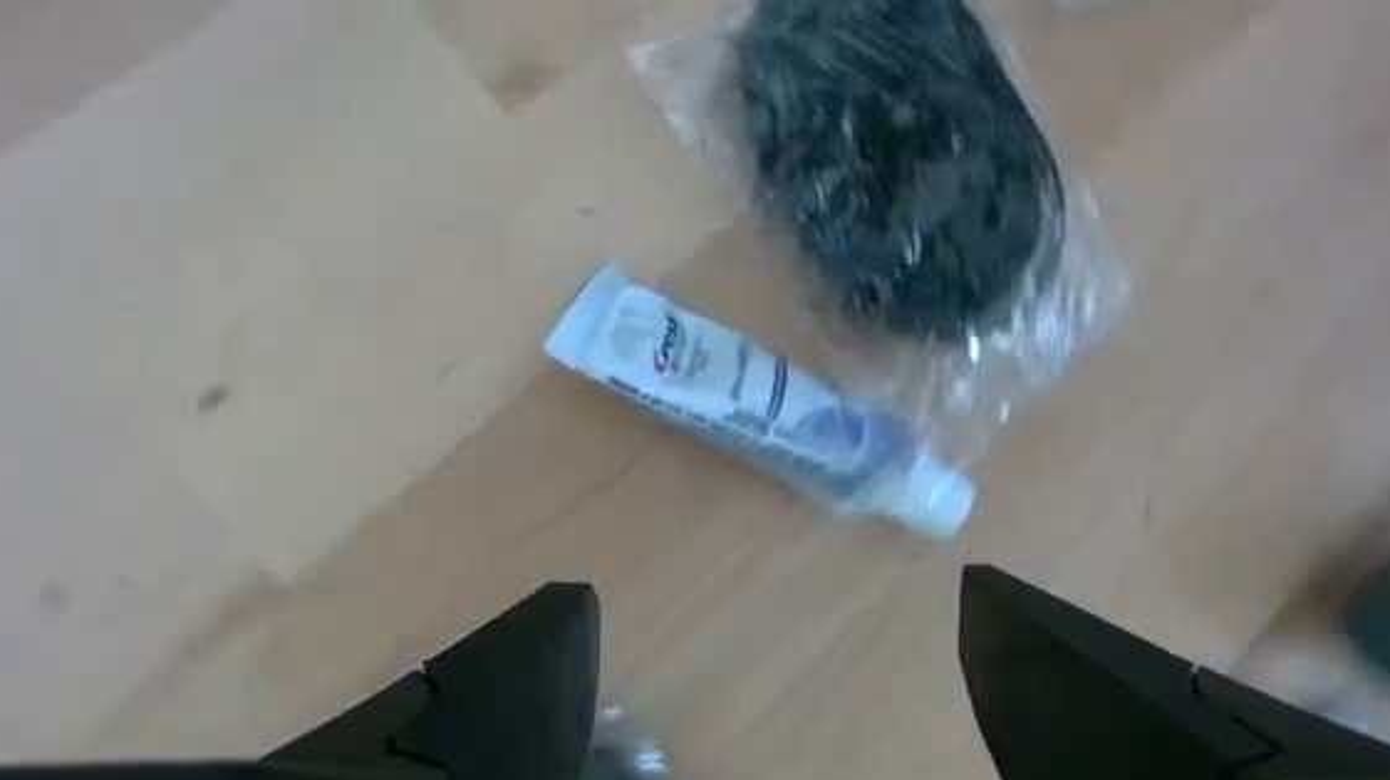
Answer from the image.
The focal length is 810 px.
Prompt: Zoomed in at the top of this image and scrolling down, which of the white tube or the wrapped disc comes into view first?
Response: the wrapped disc

Prompt: Ranked by vertical place in the image, with rank 1 nearest the top edge, which of the white tube or the wrapped disc has the higher-numbered rank?
Response: the white tube

